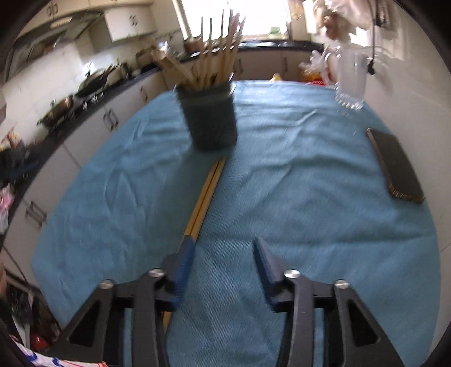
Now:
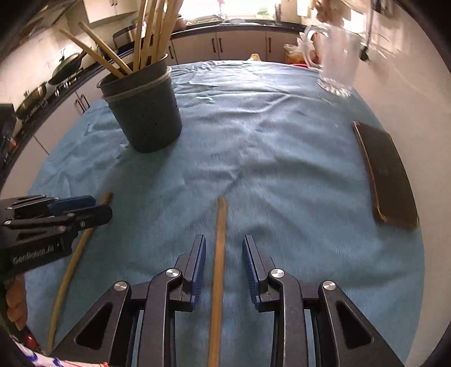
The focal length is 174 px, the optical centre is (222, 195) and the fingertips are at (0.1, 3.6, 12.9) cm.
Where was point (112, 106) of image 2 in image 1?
[186, 113]
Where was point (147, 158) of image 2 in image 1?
[212, 157]
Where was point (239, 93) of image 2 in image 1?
[276, 109]
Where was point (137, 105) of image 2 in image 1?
[206, 113]
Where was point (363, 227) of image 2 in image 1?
[382, 201]
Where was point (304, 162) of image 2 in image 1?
[335, 158]
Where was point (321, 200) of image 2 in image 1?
[350, 184]
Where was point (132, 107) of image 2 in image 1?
[203, 115]
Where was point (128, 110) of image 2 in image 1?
[199, 117]
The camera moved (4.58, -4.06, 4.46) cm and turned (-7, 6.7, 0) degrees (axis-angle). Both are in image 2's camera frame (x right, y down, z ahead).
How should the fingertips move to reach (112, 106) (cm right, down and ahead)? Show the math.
In image 1: (186, 113)
Lens distortion: too large to triangulate
Estimated depth ≈ 13.5 cm
Right of the camera ≈ -11.4 cm
Down from the camera ≈ -9.2 cm
From the fingertips = (right, down, depth) - fingertips = (-11.4, -9.2, 13.5) - (0.1, 3.6, 12.9) = (-11.5, -12.8, 0.6) cm
Between the fingers? no
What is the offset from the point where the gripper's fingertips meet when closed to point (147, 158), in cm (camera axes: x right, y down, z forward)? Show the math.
In image 1: (212, 157)
Lens distortion: too large to triangulate
Estimated depth ≈ 18.9 cm
Right of the camera ≈ -8.9 cm
Down from the camera ≈ -4.3 cm
From the fingertips = (right, down, depth) - fingertips = (-8.9, -4.3, 18.9) - (0.1, 3.6, 12.9) = (-9.0, -7.9, 6.0) cm
Between the fingers? no
